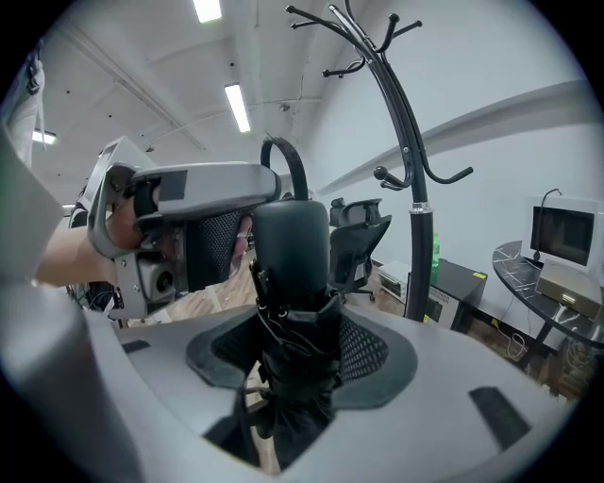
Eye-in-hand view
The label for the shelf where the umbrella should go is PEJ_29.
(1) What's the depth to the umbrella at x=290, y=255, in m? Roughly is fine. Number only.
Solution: 0.1
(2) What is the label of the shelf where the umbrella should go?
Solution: The umbrella should go on the shelf labelled PEJ_29.
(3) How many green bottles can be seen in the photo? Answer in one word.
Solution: One
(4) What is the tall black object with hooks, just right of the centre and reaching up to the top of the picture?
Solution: It is a coat stand.
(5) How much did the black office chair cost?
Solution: I can't tell from the photo how much the chair cost.
